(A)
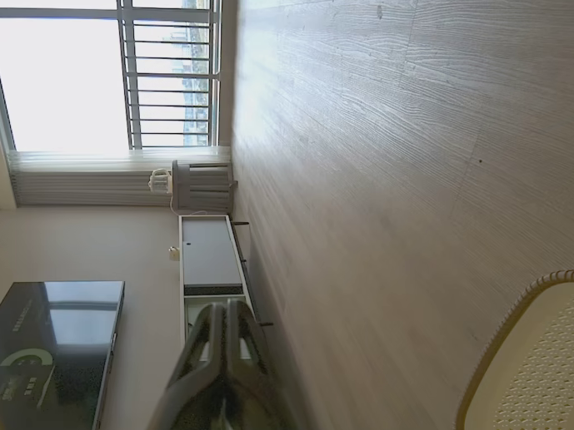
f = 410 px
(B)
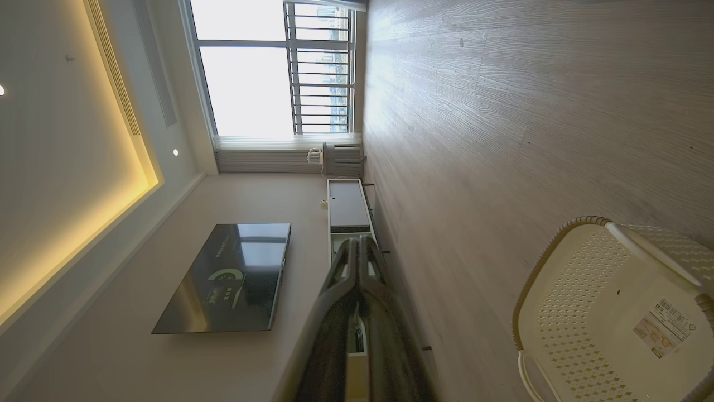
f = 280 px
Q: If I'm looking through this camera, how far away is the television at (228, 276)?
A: 2.21 meters or so.
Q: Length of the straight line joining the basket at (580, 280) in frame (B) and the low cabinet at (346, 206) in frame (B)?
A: 2.01 meters
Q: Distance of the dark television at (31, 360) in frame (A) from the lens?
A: 1.97 meters.
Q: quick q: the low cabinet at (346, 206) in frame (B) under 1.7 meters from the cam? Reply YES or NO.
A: NO.
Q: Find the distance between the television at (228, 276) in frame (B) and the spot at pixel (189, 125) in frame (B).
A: The distance is about 2.67 meters.
